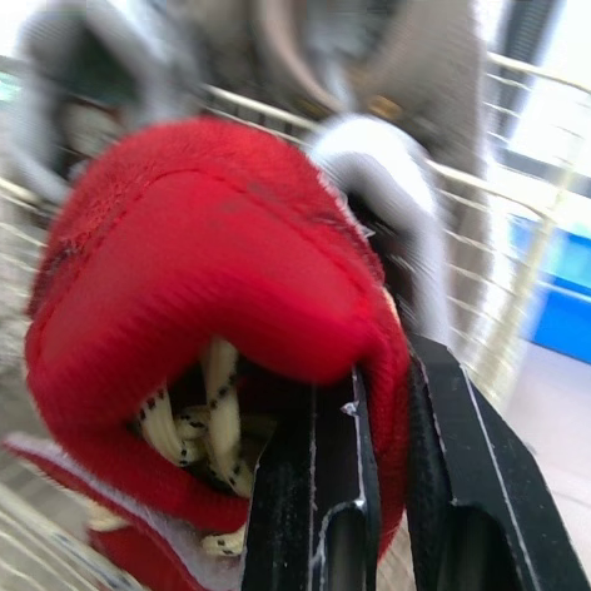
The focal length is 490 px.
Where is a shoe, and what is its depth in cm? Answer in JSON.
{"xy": [210, 281], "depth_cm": 5.9}
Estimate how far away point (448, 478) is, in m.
0.060
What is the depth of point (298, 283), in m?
0.063
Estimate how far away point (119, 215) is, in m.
0.071
